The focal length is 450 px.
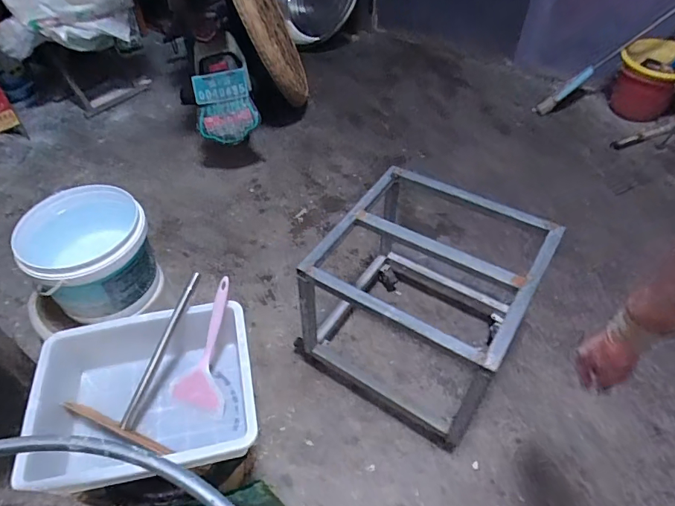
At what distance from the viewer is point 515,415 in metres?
1.093

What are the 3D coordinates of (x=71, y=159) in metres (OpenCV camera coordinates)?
(-1.133, -0.398, 1.831)

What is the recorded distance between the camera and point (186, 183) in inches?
64.49

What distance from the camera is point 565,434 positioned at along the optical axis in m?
1.073

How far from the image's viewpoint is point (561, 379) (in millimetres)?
1145

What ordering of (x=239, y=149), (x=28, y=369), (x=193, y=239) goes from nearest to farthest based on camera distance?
(x=28, y=369) → (x=193, y=239) → (x=239, y=149)

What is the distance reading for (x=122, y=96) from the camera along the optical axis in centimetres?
218.6

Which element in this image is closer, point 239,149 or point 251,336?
point 251,336

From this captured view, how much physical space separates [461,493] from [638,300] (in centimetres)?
61.5

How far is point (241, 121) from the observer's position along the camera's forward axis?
1.570 metres

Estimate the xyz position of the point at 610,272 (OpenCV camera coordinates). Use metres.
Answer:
(0.801, 0.058, 1.410)

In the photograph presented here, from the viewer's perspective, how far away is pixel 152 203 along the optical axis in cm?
159.5

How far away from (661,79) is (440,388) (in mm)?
1470

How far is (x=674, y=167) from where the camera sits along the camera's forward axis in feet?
5.252

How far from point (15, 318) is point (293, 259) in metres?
0.838

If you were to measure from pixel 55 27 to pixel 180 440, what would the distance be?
1922 millimetres

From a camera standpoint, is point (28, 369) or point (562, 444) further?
point (562, 444)

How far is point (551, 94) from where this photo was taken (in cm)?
190.0

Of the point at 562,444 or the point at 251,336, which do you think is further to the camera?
the point at 251,336

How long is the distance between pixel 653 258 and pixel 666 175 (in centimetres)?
30.1

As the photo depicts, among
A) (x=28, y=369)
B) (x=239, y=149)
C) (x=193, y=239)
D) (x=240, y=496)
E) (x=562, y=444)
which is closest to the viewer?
(x=240, y=496)

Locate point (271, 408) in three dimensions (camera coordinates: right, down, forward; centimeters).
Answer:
(-16.4, 37.8, 108.5)

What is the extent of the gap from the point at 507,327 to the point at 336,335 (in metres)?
0.497
